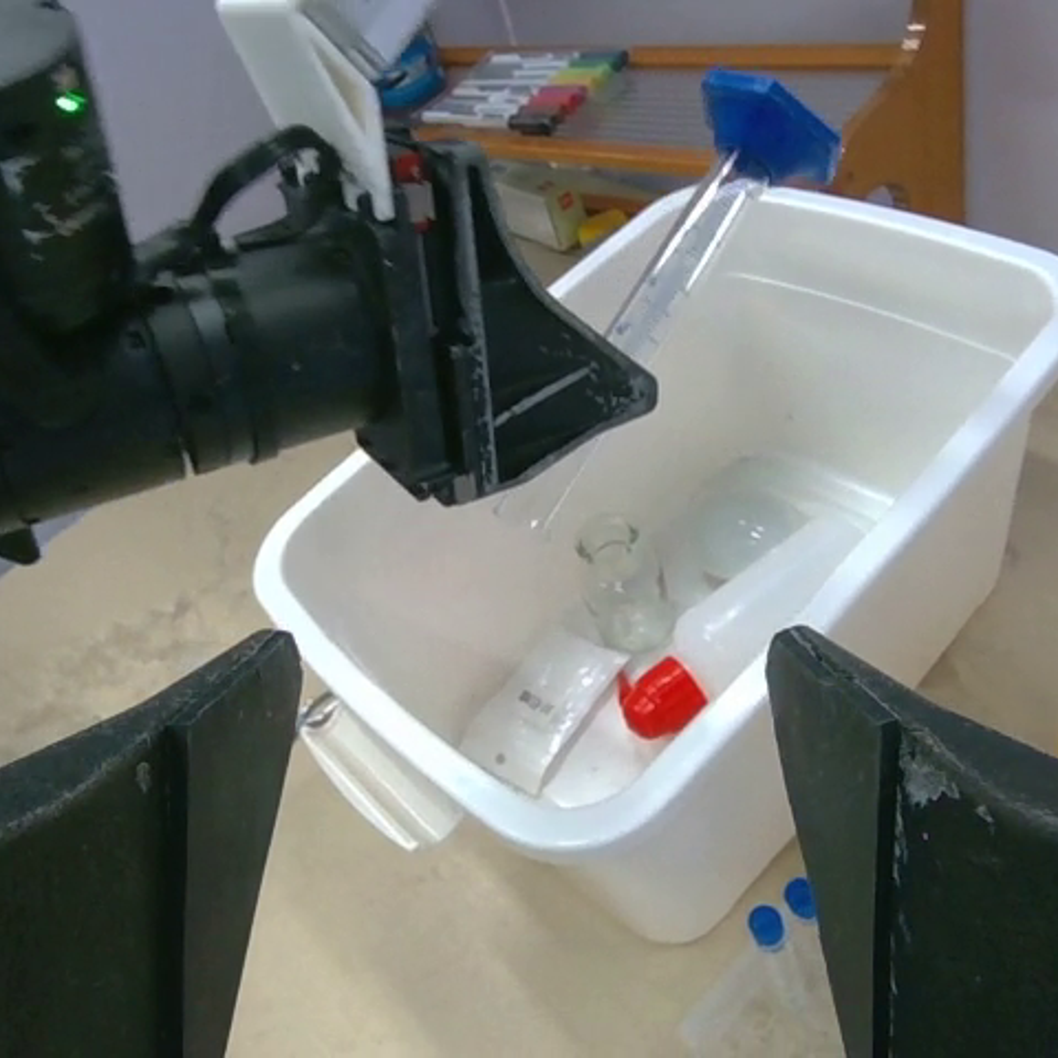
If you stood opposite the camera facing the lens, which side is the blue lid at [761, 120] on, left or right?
left
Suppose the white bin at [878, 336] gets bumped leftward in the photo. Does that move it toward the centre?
yes
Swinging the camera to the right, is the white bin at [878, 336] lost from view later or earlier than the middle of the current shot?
later
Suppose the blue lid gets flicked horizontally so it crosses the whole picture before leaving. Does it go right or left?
left
